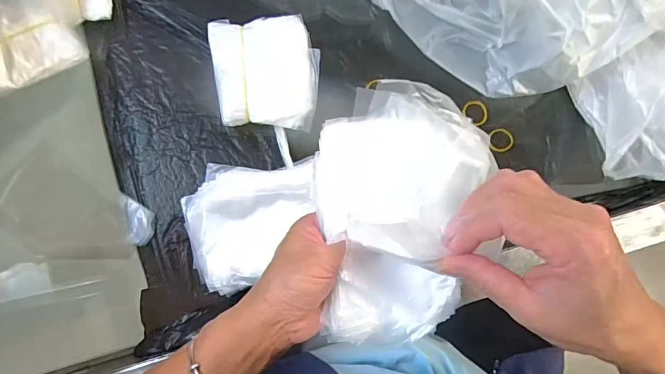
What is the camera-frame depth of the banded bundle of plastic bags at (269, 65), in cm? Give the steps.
Edge pixels: (292, 15), (292, 129)
Real size across the line of sight ≈ 11.3 cm
Apparent size = 129 - 15 = 114 px
Focal length ≈ 420 px
Depth = focal length × real size / apparent size = 420 × 11.3 / 114 = 41.6 cm
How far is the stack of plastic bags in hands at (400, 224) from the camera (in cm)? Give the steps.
Edge pixels: (405, 79), (405, 342)
Real size across the line of sight ≈ 18.4 cm
Apparent size = 342 - 79 = 263 px
Depth = focal length × real size / apparent size = 420 × 18.4 / 263 = 29.4 cm
